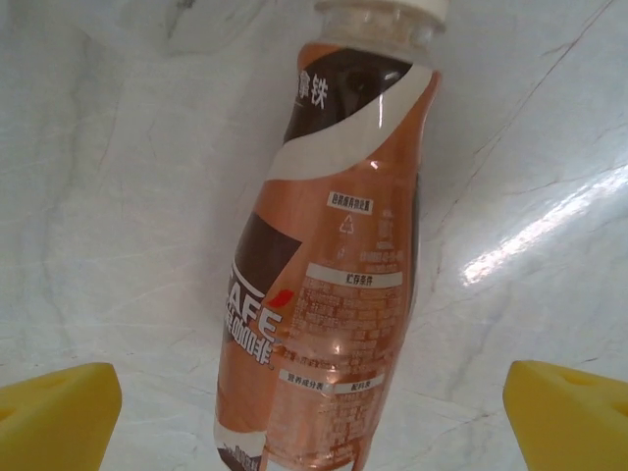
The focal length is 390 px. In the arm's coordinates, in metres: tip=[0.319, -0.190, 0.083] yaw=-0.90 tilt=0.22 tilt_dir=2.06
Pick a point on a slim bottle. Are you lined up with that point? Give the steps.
Slim bottle: at (321, 291)
Going straight down, the gripper lands at: (317, 361)
Gap right in the picture ≈ 0.000 m
Gap up in the picture ≈ 0.019 m
Picture right, in the arm's axes = (cos(yaw), sin(yaw)) = (cos(-0.90), sin(-0.90)) = (0.622, -0.783)
Picture up, in the arm's axes = (-sin(yaw), cos(yaw)) = (0.783, 0.622)
Move = gap right × picture right + gap up × picture up = 0.000 × (0.622, -0.783) + 0.019 × (0.783, 0.622) = (0.015, 0.012) m
Target = tip + move = (0.319, -0.190) + (0.015, 0.012) = (0.334, -0.178) m
Length of the move = √(0.015² + 0.012²) = 0.019 m
Lined up (within 0.02 m)? 0.019 < 0.02, so yes
